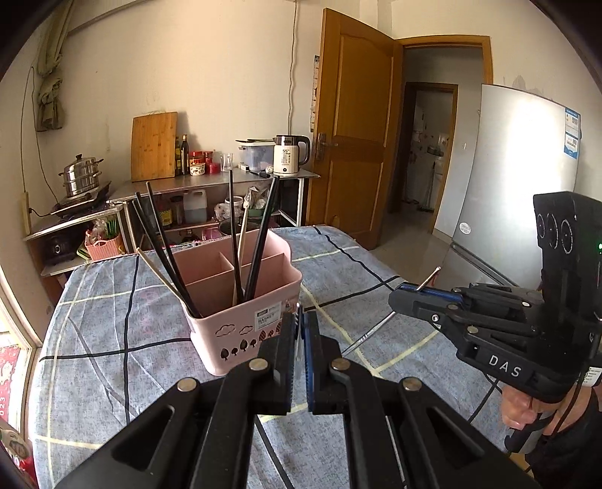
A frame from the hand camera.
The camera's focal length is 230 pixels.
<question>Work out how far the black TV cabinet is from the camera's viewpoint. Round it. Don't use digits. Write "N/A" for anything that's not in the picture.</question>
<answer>N/A</answer>
<question>Please report the distance between the lens and the surface at 335,134. Round it. Don't use digits.</question>
<answer>One hundred thirty-three centimetres.</answer>
<question>Estimate how far the surface at 424,91 lies from the white kettle at 287,156 in the physical scene. Round it. Don't use digits. Write "N/A" for anything that's not in the picture.</question>
<answer>Two hundred eighty-two centimetres.</answer>
<question>Locate the cutting board with one point. Write "N/A" for anything that's not in the picture.</question>
<answer>154,146</answer>
<question>Point to the wooden door. Write "N/A" for anything that's not in the picture.</question>
<answer>353,123</answer>
<question>The surface at 392,251 is how far from the camera? Round it. Don't use digits.</question>
<answer>Two hundred thirteen centimetres.</answer>
<question>How much distance separates the camera from the pink compartment basket? Round it. Don't use digits. Write "N/A" for anything that's not in the picture.</question>
<answer>Twenty-five centimetres.</answer>
